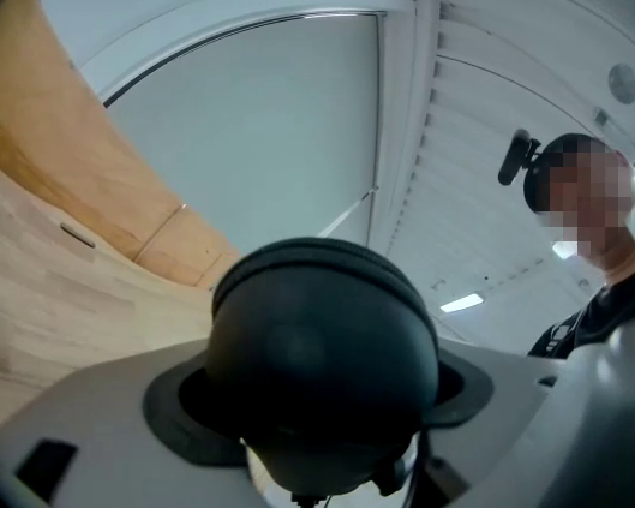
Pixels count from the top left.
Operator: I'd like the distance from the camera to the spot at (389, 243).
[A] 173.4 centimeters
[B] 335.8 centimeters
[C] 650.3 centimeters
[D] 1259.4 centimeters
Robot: [B] 335.8 centimeters
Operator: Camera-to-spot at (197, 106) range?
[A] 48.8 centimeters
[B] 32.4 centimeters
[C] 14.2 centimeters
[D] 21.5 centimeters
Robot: [A] 48.8 centimeters
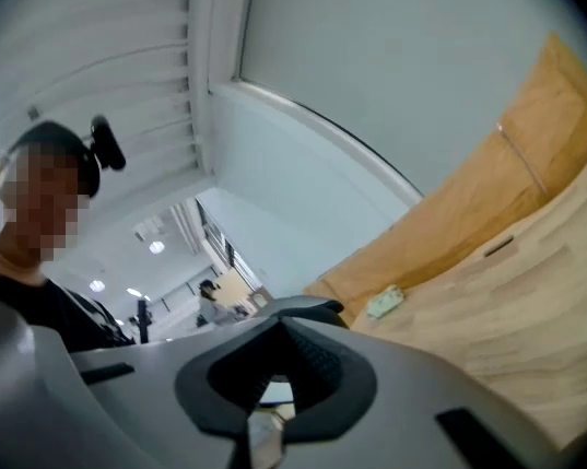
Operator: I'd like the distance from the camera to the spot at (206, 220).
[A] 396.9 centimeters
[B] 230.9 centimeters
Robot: [A] 396.9 centimeters
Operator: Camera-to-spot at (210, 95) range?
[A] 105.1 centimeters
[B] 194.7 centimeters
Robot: [A] 105.1 centimeters
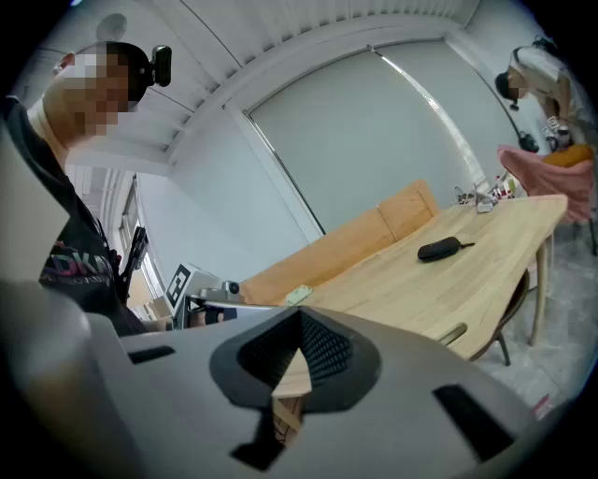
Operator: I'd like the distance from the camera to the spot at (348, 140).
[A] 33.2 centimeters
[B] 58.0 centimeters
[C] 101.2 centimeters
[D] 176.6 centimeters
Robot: [C] 101.2 centimeters
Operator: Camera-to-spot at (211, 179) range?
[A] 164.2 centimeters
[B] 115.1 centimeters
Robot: [B] 115.1 centimeters
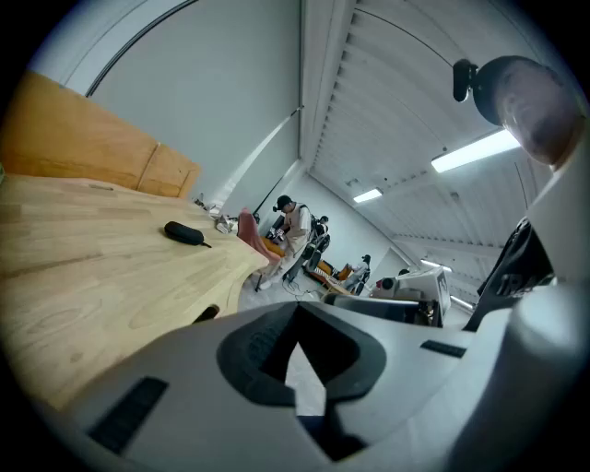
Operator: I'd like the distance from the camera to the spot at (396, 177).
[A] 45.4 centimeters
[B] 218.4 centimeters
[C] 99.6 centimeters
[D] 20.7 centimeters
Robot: [B] 218.4 centimeters
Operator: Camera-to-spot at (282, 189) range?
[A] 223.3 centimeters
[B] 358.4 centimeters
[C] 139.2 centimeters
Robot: [B] 358.4 centimeters
